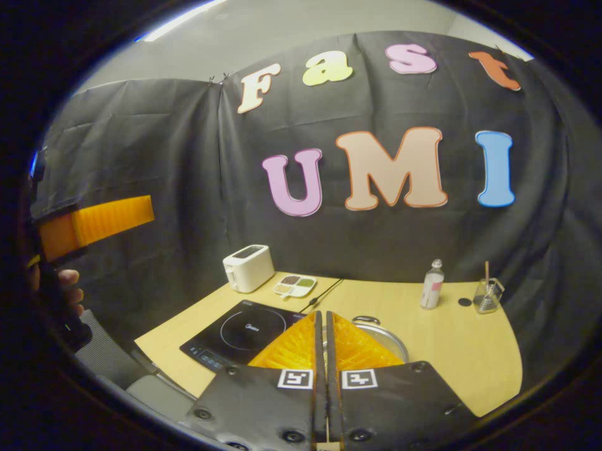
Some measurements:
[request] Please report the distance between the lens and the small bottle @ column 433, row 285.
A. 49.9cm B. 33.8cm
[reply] A
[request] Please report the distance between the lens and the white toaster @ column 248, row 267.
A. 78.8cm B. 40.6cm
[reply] A
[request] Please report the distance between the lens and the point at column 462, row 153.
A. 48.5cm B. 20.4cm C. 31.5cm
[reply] A
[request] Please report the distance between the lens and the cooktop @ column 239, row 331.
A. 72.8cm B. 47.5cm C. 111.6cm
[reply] B
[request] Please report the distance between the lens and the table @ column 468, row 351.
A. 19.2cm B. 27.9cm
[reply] B
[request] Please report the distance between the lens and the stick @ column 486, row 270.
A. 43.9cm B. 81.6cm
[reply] A
